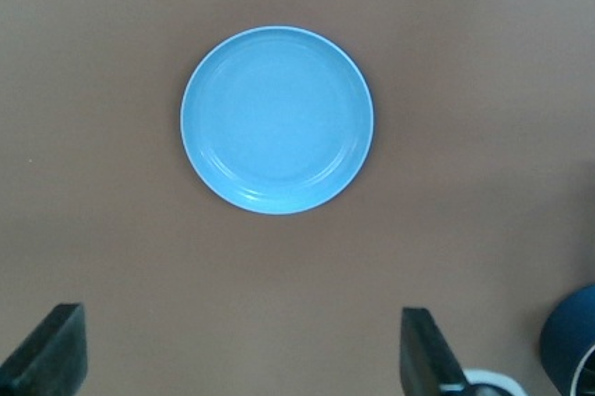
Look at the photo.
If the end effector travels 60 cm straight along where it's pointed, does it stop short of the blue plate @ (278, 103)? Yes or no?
No.
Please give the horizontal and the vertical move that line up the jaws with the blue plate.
The in-plane displacement between the gripper axis and the blue plate amounts to 0.9 cm right and 3.6 cm up.
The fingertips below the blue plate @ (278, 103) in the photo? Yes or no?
Yes.
